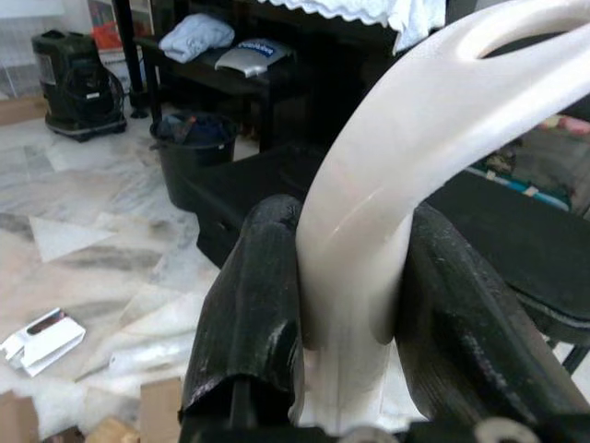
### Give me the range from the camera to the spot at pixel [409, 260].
6.8 cm

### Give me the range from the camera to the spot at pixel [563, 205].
107.3 cm

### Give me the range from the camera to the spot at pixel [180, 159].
111.4 cm

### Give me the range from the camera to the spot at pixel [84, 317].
90.1 cm

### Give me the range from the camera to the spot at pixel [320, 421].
9.2 cm

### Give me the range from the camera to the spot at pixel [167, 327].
89.9 cm

